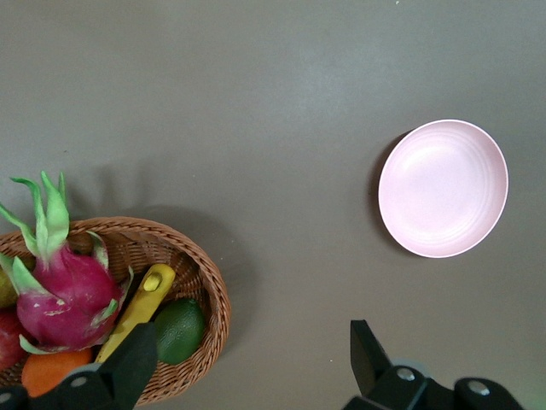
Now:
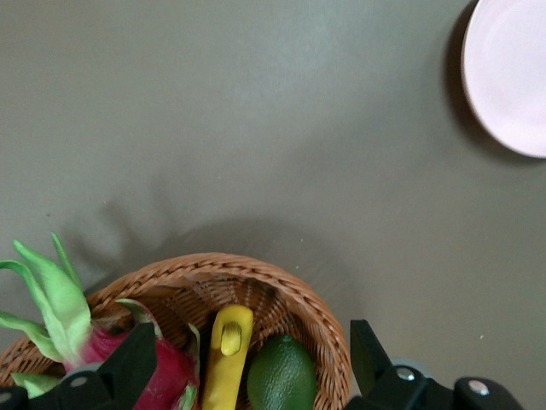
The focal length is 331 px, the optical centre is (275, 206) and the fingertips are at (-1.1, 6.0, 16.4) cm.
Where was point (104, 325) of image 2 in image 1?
[72, 246]
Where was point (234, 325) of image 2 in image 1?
[158, 274]
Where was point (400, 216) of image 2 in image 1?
[307, 253]
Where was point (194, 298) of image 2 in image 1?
[140, 252]
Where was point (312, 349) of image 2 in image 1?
[208, 317]
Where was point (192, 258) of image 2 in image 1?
[149, 223]
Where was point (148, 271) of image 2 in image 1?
[116, 220]
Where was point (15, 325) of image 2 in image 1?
[16, 222]
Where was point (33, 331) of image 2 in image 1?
[25, 230]
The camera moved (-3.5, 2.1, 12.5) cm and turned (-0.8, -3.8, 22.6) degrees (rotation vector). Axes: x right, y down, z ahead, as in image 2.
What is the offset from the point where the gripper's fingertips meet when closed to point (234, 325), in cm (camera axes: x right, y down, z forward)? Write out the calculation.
Match in image 1: (158, 274)
Lens distortion: small
Corrected for the turn = (158, 274) rotated by (0.8, 3.8, -22.6) degrees = (215, 303)
Parallax in y = 303 − 325 = -22 px
Pixels from centre = 303 − 206 = 97 px
Depth = (focal length × move down − pixels from centre × move ahead) ÷ parallax = (331 × 2.1 − 97 × 12.5) ÷ (-22) = (695.1 − 1212.5) ÷ (-22) = -517.4 ÷ (-22) = 23.5 cm
Right of the camera = (x − centre x) × depth ÷ focal length = (234 − 275) × 23.5 ÷ 331 = -2.9 cm
Down from the camera = (y − centre y) × depth ÷ focal length = (325 − 206) × 23.5 ÷ 331 = 8.4 cm
Offset = (right, down, depth) − fingertips = (-2.9, 8.4, 23.5) − (-1.1, 6.0, 16.4) = (-1.8, 2.4, 7.1) cm
Is that point where the fingertips would close? no
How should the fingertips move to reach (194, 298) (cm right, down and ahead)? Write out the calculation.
Match in image 1: (140, 252)
Lens distortion: small
Corrected for the turn = (140, 252) rotated by (0.8, 3.8, -22.6) degrees = (191, 289)
Parallax in y = 289 − 298 = -9 px, too small to triangulate
Estimated depth ≈ 32.8 cm
Right of the camera = (x − centre x) × depth ÷ focal length = (194 − 275) × 32.8 ÷ 331 = -8.0 cm
Down from the camera = (y − centre y) × depth ÷ focal length = (298 − 206) × 32.8 ÷ 331 = 9.1 cm
Offset = (right, down, depth) − fingertips = (-8.0, 9.1, 32.8) − (-1.1, 6.0, 16.4) = (-6.9, 3.1, 16.4) cm
Is that point where the fingertips would close? no
